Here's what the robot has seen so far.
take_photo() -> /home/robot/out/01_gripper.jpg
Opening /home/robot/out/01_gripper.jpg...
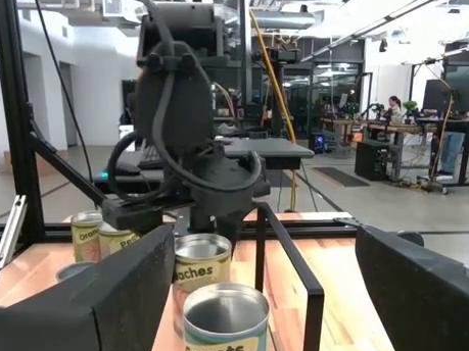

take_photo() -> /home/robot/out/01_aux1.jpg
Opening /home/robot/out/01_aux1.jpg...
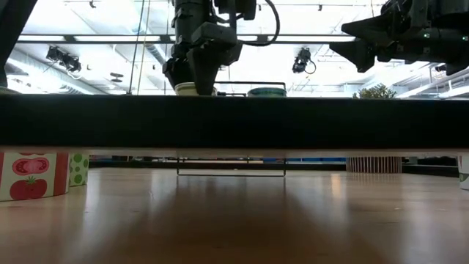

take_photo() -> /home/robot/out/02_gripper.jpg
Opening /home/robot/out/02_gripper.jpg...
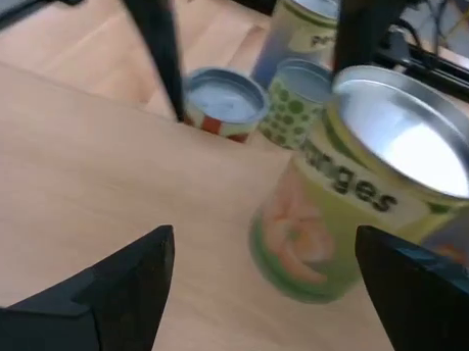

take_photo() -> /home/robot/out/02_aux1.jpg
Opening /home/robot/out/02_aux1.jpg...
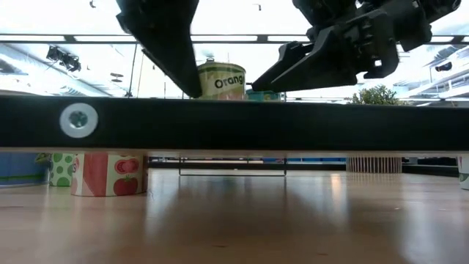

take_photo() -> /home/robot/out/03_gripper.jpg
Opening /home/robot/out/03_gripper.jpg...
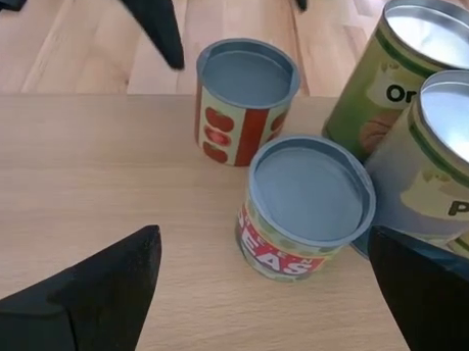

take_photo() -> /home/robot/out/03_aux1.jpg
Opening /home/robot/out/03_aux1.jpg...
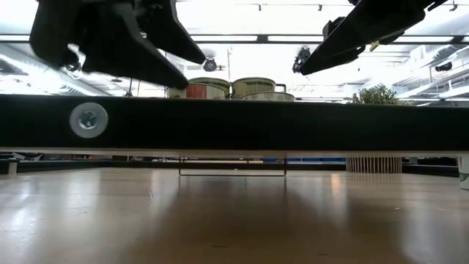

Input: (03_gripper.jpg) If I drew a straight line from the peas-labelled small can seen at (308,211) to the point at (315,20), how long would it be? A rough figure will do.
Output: Approximately 1 ft.
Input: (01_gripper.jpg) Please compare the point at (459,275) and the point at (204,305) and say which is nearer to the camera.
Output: The point at (459,275) is nearer.
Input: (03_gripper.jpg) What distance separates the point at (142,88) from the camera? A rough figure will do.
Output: Looks like 1 ft.
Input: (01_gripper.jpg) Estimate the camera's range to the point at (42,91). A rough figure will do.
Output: 16 ft, roughly.
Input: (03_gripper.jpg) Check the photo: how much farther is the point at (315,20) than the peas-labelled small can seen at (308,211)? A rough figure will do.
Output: It's 1 ft deeper.
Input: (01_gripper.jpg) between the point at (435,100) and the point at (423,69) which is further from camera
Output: That would be the point at (423,69).
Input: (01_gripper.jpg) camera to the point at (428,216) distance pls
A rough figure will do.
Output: About 10 ft from the camera.
